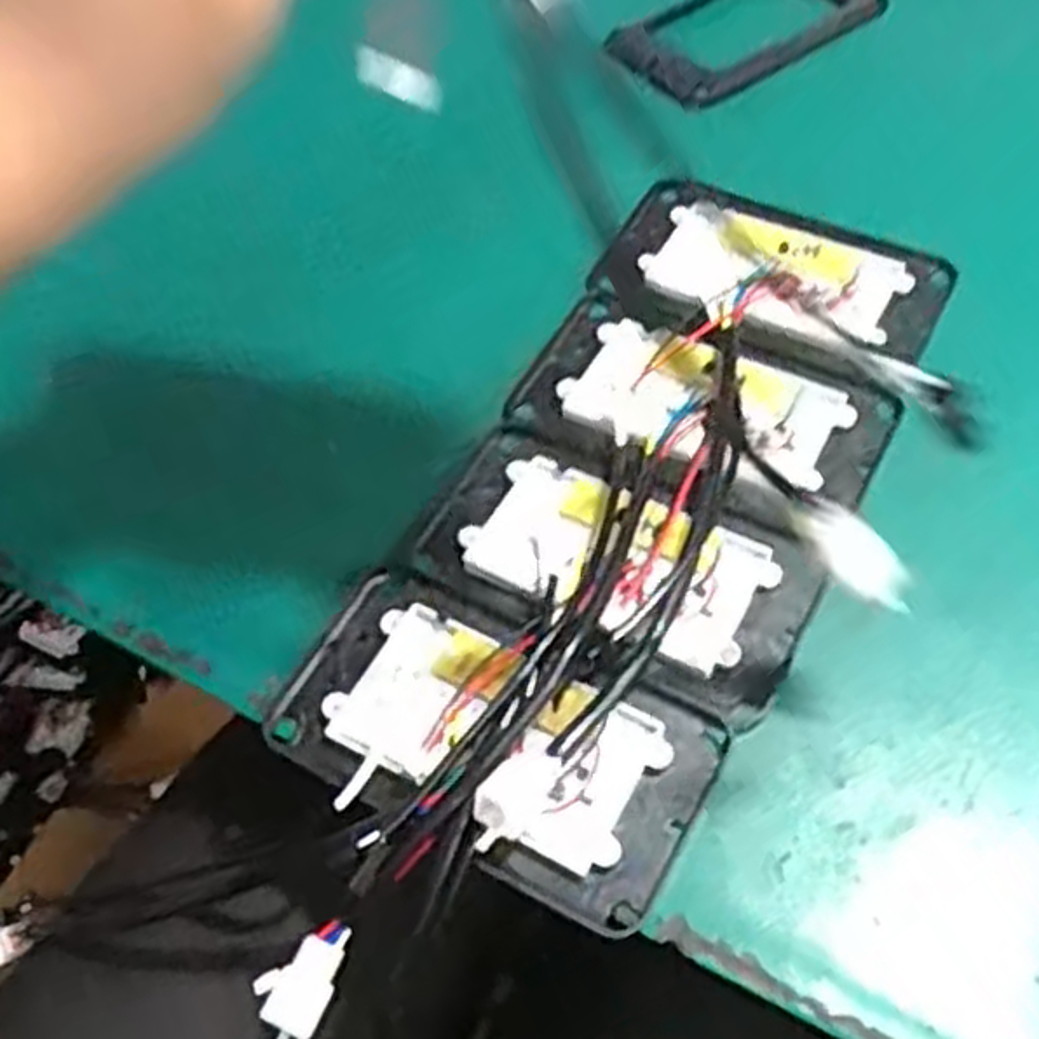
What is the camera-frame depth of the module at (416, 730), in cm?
40.7
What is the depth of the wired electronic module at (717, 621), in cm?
44.3
